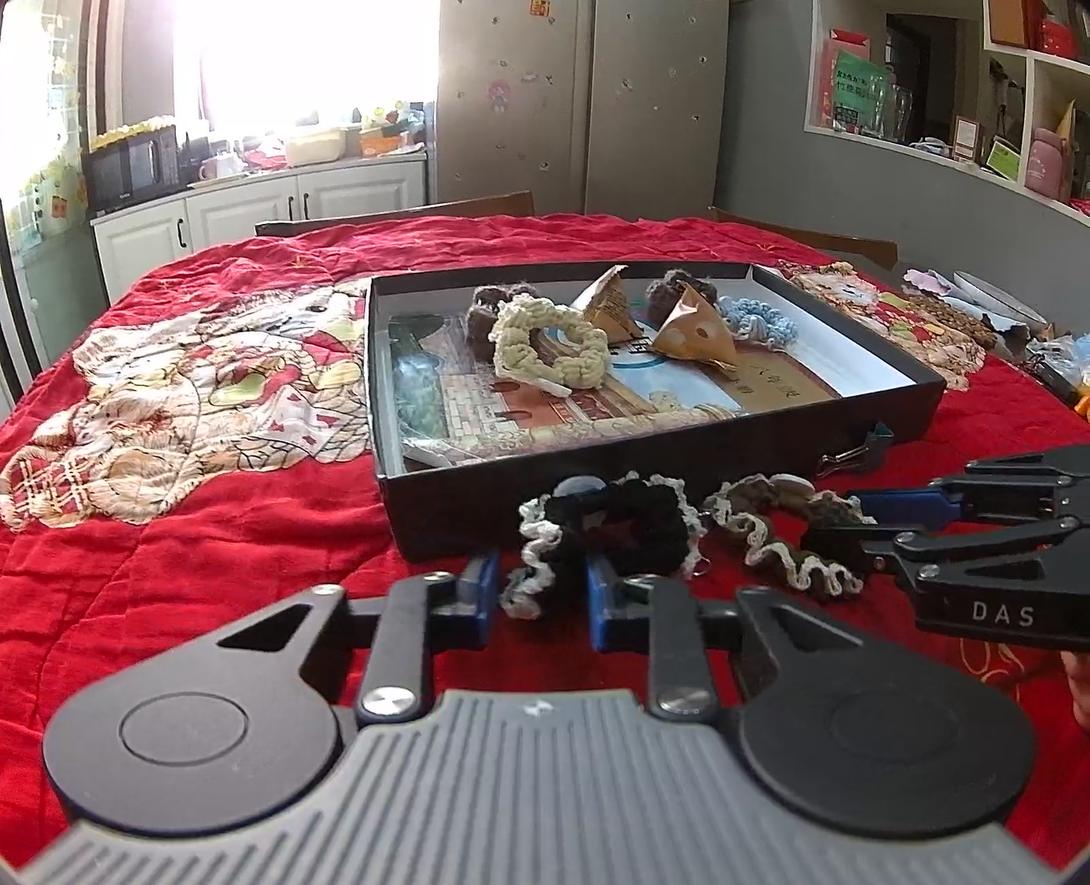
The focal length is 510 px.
Between the pale blue scrunchie seen at <751, 320> and the cream scrunchie seen at <524, 314>, the lens is nearest to the cream scrunchie.
From the look of it, the black box seen at <444, 511> is 7 inches from the camera.
The red quilted cloth seen at <304, 527> lies at roughly 7 inches from the camera.
The direct distance between the red quilted cloth seen at <304, 527> and the cream scrunchie seen at <524, 314> works out to 6 inches.
